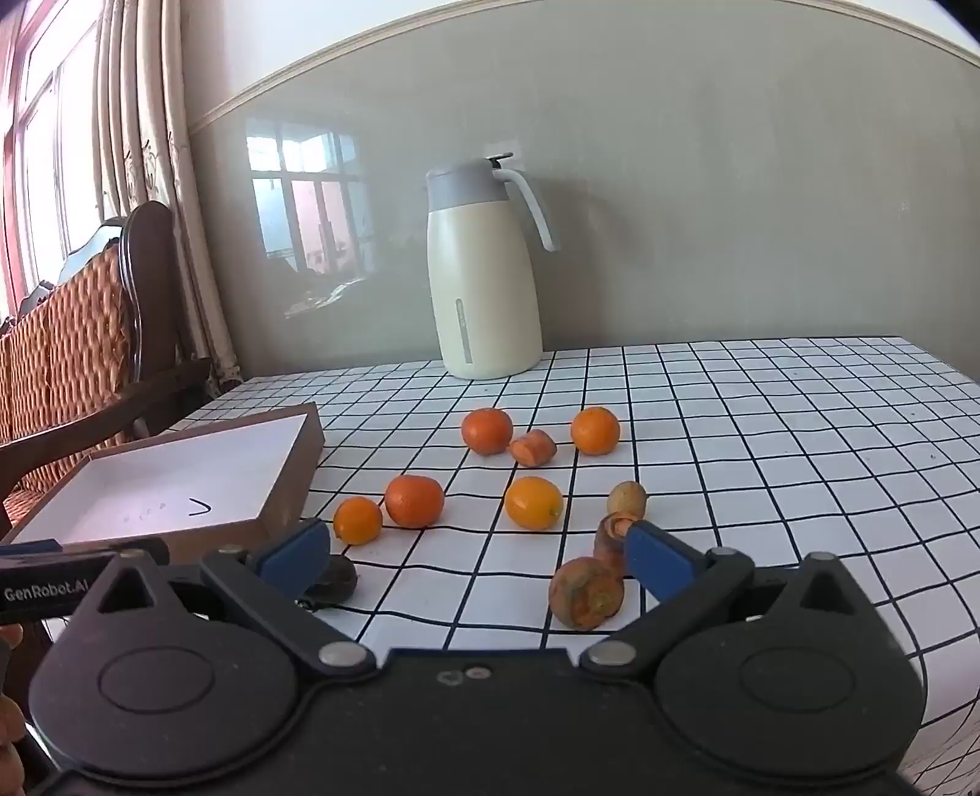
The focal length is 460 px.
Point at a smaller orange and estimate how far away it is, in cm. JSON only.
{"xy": [359, 515], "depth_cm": 28.4}
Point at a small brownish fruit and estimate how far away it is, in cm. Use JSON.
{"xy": [587, 589], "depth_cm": 19.3}
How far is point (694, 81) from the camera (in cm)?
45.5
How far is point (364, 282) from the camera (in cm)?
70.2
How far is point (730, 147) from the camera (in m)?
0.480
